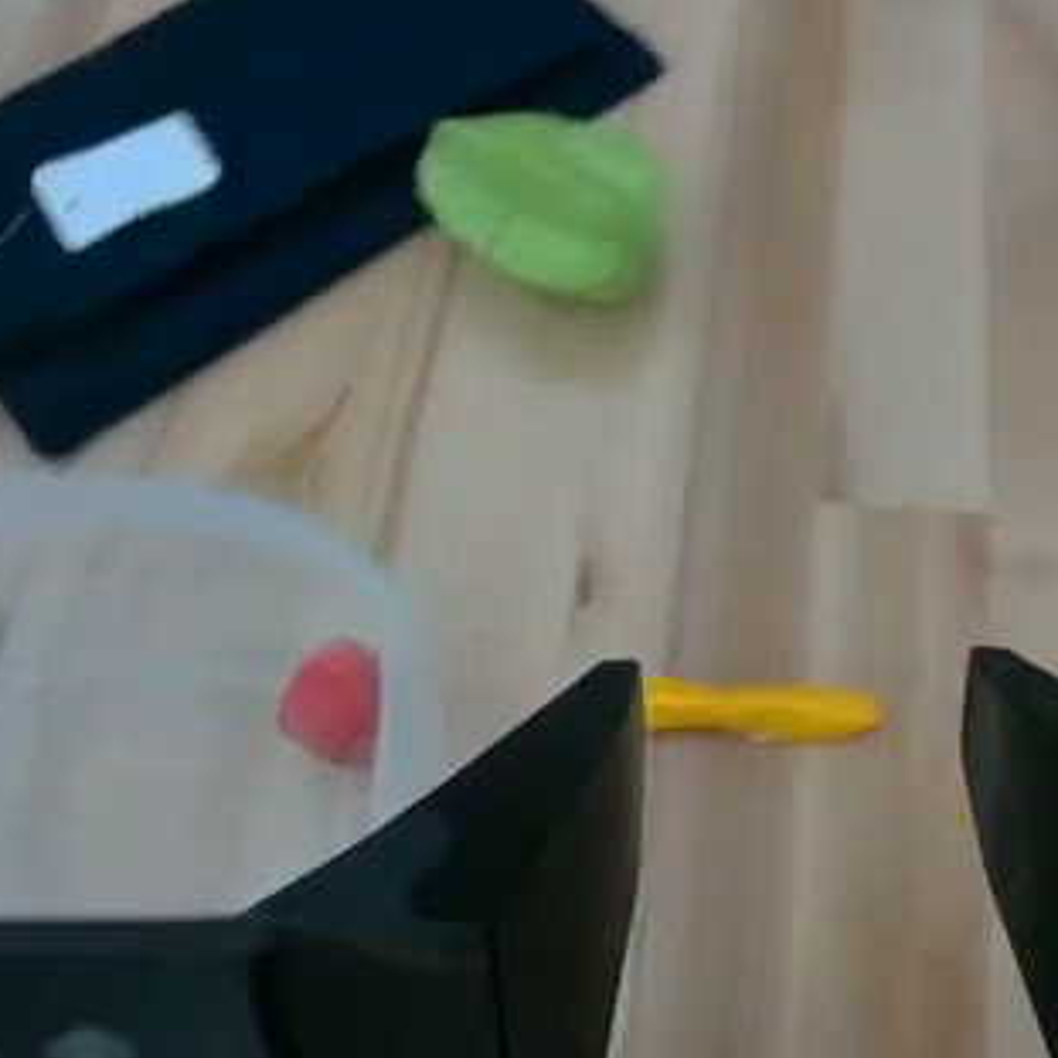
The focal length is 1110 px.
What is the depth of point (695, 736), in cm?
26.7
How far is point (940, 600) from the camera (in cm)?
27.7
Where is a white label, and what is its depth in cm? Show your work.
Position in the image: (151, 171)
Opposite edges: (46, 214), (203, 140)
Apparent size = √((203 − 46)² + (214 − 140)²) = 174 px
Real size ≈ 5.2 cm
Depth = focal length × real size ÷ apparent size = 1110 × 5.2 ÷ 174 = 33.2 cm
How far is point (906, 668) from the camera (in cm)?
27.0
